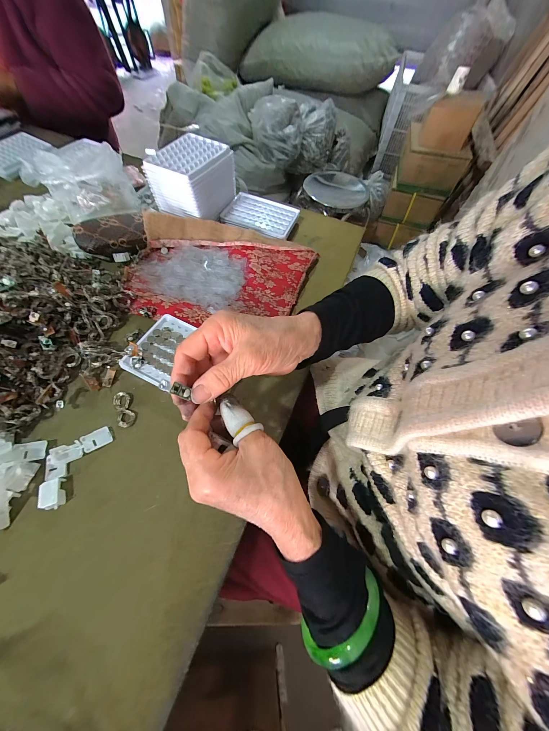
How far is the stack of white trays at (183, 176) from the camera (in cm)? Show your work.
Endpoints: (144, 175), (235, 175)
Real size ≈ 16.2 cm
Apparent size = 235 - 144 = 91 px
Focal length ≈ 250 px
Depth = focal length * real size / apparent size = 250 * 16.2 / 91 = 44.5 cm
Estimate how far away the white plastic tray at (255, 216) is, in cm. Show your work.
Endpoints: (227, 206), (294, 226)
Real size ≈ 13.5 cm
Apparent size = sqrt((294 - 227)^2 + (226 - 206)^2) = 70 px
Depth = focal length * real size / apparent size = 250 * 13.5 / 70 = 48.2 cm
